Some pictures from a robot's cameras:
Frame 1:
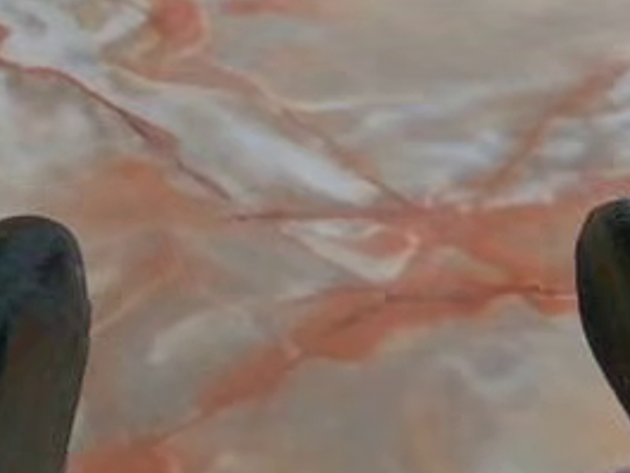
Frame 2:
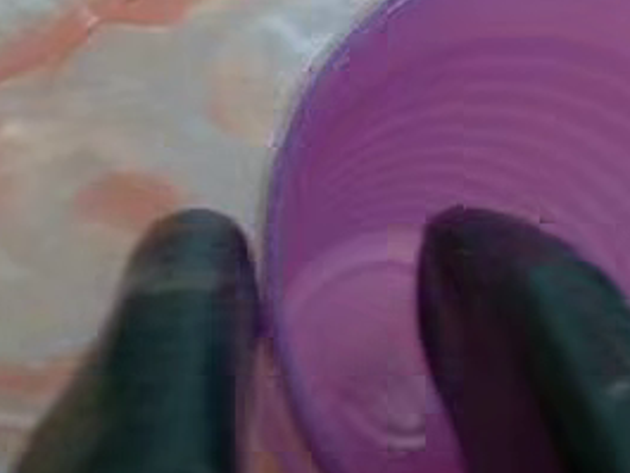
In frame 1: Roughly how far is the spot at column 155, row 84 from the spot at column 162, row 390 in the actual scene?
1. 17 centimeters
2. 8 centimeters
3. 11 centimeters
1
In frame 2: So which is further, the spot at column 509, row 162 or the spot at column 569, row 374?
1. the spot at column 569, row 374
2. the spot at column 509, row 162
2
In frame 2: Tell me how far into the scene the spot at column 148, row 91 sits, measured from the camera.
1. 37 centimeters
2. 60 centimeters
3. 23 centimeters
3
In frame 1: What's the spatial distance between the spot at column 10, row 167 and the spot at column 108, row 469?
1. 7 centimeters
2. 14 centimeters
2
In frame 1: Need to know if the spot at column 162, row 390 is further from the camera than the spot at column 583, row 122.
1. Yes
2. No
2
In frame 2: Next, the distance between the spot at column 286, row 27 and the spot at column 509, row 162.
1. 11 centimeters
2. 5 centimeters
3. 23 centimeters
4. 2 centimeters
1
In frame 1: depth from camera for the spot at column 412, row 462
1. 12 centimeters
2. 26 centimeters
2
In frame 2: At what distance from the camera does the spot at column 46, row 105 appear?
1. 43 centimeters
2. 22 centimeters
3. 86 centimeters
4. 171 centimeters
2
